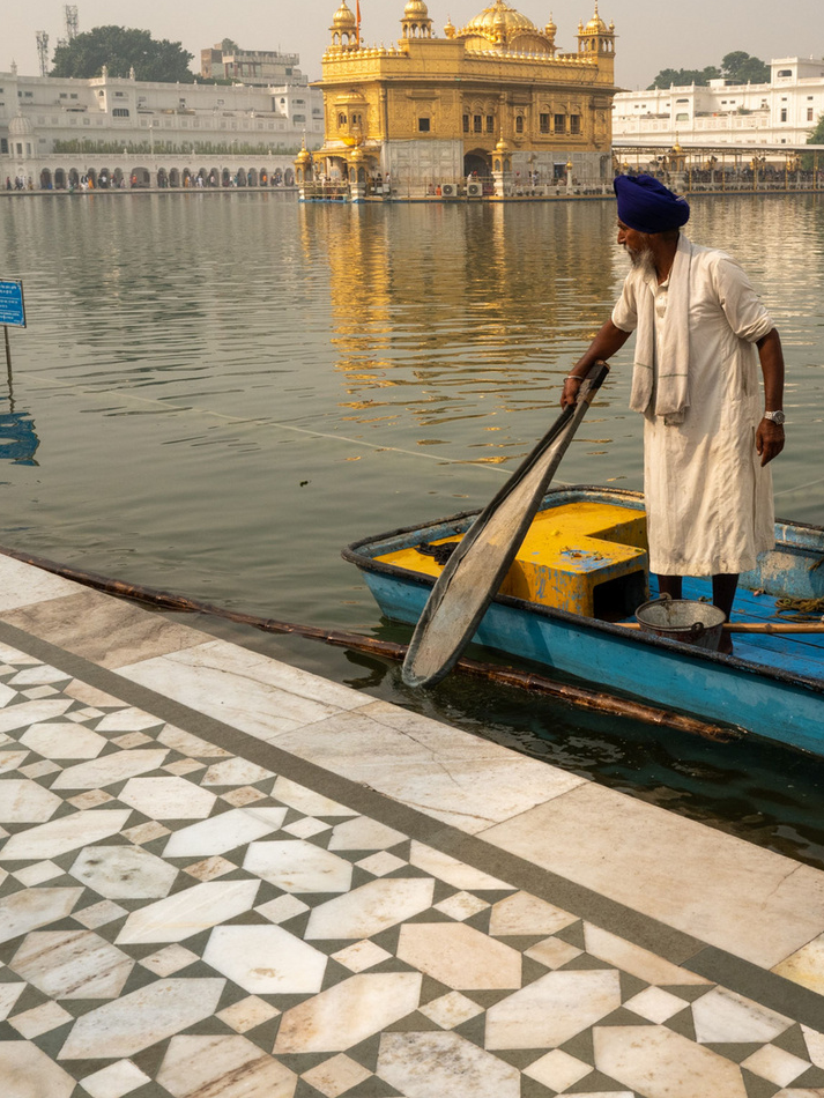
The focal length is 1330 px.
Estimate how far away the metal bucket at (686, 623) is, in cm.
462.1
